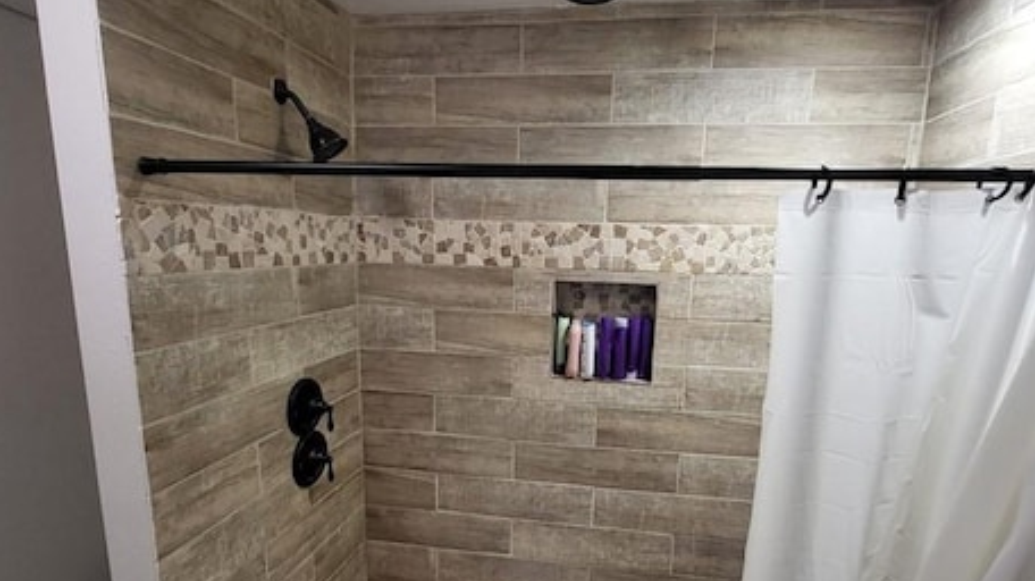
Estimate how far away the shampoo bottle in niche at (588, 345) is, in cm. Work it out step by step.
Edges: (590, 319), (586, 380)
True size ≈ 19.9 cm
Size in pixels = sqrt((590 - 586)^2 + (380 - 319)^2) = 61 px
Focal length ≈ 530 px
Depth = focal length * true size / size in pixels = 530 * 19.9 / 61 = 172.9 cm
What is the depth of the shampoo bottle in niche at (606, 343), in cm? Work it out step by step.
Edges: (606, 315), (603, 379)
True size ≈ 20.8 cm
Size in pixels = sqrt((606 - 603)^2 + (379 - 315)^2) = 64 px
Depth = focal length * true size / size in pixels = 530 * 20.8 / 64 = 172.2 cm
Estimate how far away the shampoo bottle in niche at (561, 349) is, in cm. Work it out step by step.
Edges: (563, 313), (559, 376)
True size ≈ 20.8 cm
Size in pixels = sqrt((563 - 559)^2 + (376 - 313)^2) = 63 px
Depth = focal length * true size / size in pixels = 530 * 20.8 / 63 = 175.0 cm
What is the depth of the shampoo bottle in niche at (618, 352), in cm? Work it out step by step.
Edges: (620, 316), (618, 380)
True size ≈ 20.8 cm
Size in pixels = sqrt((620 - 618)^2 + (380 - 316)^2) = 64 px
Depth = focal length * true size / size in pixels = 530 * 20.8 / 64 = 172.2 cm
